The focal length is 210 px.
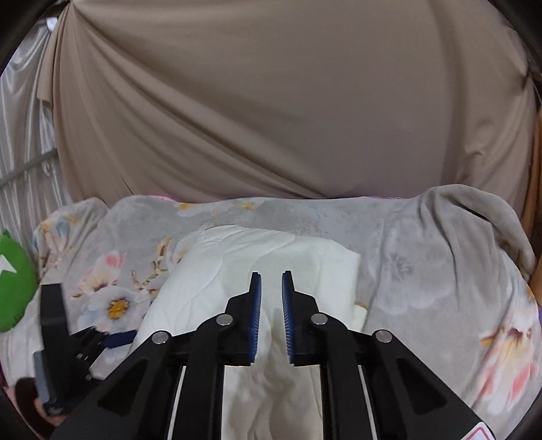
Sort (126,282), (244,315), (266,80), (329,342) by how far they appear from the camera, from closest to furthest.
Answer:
(329,342) < (244,315) < (266,80) < (126,282)

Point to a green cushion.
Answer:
[13, 281]

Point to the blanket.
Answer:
(457,254)

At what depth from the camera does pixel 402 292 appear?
0.910 ft

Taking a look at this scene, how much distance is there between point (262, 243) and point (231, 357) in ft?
0.665

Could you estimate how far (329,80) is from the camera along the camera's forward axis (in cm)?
31.3

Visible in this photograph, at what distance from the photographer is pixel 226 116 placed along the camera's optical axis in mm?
402

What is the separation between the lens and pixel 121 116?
0.432 metres

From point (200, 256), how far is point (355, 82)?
40.5 cm

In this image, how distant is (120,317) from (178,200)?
399 millimetres

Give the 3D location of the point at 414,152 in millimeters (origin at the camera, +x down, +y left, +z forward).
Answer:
(-173, -321, 371)

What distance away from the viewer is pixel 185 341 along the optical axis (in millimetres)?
67

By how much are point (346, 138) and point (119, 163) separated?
709 mm

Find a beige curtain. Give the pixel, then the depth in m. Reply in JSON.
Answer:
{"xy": [288, 101], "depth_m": 0.356}

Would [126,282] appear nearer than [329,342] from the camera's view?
No

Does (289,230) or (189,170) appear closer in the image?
(289,230)

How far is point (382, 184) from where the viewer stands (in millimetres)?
450

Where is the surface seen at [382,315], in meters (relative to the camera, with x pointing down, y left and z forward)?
(0.125, -0.160, 0.256)

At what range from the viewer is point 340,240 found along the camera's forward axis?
0.393 meters

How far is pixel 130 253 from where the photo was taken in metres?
0.476
